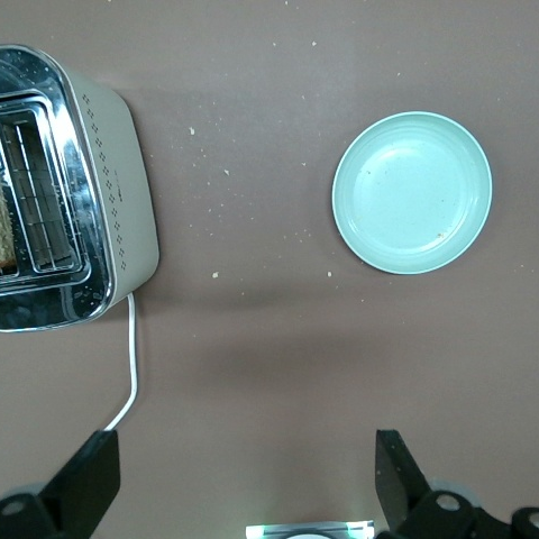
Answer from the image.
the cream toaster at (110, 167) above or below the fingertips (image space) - Above.
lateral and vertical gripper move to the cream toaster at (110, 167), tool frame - Left by 152 mm; up by 143 mm.
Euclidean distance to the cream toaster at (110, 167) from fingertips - 342 mm.
